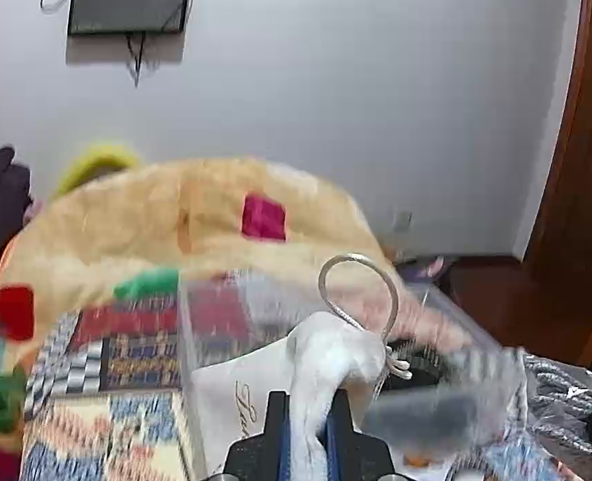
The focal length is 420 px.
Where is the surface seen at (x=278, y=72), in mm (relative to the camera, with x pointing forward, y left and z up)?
(1477, 67, 626)

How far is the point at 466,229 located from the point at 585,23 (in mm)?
1388

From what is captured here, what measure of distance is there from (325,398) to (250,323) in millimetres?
358

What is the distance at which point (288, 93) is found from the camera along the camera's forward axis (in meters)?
1.522

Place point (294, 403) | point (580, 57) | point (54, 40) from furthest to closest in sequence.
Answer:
point (580, 57), point (54, 40), point (294, 403)

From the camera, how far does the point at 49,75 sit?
47.28 inches

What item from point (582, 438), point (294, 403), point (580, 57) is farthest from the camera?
point (580, 57)

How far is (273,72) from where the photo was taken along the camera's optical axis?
4.830ft

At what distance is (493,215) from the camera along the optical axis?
6.901ft

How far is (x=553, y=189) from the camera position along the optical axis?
6.513ft

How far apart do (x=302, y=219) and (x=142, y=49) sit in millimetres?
958

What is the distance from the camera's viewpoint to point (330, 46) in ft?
4.894

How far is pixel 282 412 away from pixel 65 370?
299mm

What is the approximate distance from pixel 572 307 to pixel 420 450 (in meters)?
2.038

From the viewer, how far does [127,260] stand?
0.653 meters

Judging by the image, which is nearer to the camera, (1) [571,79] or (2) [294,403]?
(2) [294,403]

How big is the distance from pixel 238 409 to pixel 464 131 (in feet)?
6.445

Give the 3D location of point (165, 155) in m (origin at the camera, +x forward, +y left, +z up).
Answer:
(1.470, 0.473, 0.317)

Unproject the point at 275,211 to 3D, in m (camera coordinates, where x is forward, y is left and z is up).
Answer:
(0.783, 0.037, 0.055)

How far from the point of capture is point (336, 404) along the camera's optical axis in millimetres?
109

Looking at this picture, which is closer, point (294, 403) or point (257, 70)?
point (294, 403)

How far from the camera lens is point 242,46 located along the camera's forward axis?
4.581 feet

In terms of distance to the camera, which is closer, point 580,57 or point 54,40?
point 54,40
